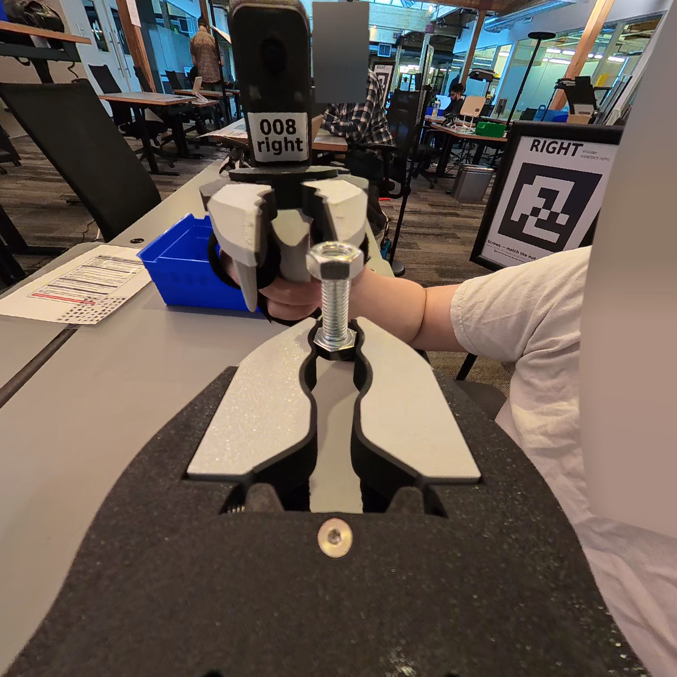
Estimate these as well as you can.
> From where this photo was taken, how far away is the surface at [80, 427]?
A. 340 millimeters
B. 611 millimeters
A. 340 millimeters
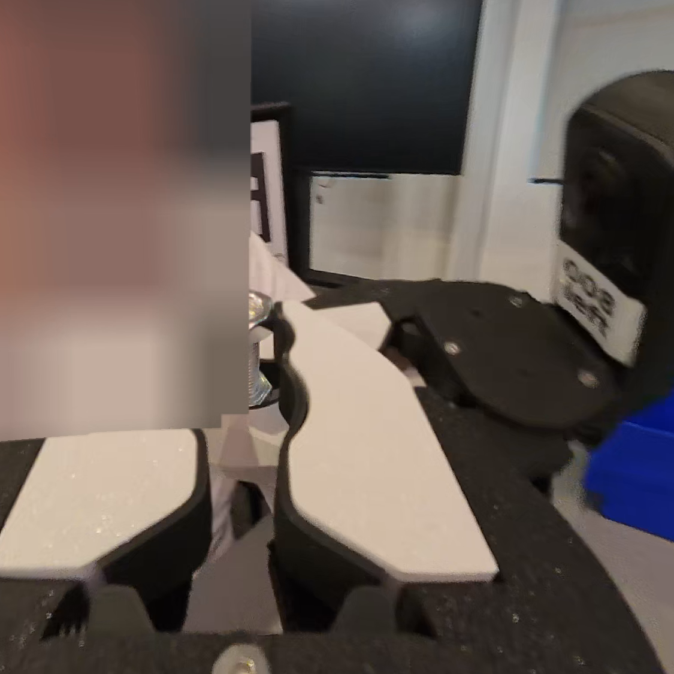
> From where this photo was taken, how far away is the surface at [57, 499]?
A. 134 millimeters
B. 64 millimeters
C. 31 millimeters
B. 64 millimeters
